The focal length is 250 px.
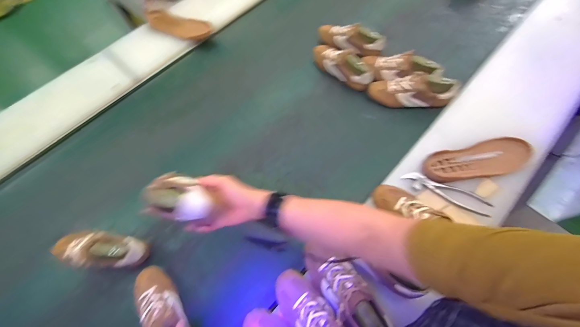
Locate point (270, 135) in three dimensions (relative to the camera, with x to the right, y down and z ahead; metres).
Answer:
(-0.064, -0.090, 0.826)

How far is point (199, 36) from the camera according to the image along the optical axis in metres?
0.961

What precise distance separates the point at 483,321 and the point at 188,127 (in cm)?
86.8

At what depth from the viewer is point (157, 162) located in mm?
854

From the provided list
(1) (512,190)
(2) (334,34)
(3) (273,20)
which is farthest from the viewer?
(3) (273,20)

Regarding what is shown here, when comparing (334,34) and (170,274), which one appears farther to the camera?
(334,34)

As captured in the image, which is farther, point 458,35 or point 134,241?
point 458,35

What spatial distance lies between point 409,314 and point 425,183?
29.0 centimetres

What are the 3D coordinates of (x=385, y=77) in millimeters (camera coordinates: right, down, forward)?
(309, -277, 815)

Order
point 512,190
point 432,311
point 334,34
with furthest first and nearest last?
point 334,34, point 512,190, point 432,311

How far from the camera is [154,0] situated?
113.4cm

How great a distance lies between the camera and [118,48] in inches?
37.71

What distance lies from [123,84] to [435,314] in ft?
3.428

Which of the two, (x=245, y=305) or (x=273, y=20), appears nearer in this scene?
(x=245, y=305)

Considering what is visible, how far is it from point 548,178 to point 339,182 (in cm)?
57.8

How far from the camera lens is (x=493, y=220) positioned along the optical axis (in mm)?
564

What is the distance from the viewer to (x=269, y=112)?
845mm

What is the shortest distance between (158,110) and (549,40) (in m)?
1.431

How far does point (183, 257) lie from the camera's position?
0.639 metres

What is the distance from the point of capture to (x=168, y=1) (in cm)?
115.5

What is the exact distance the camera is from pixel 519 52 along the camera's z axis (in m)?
0.976

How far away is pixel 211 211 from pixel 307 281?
0.833ft

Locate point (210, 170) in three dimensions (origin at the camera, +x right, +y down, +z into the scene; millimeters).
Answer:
(-251, 23, 797)
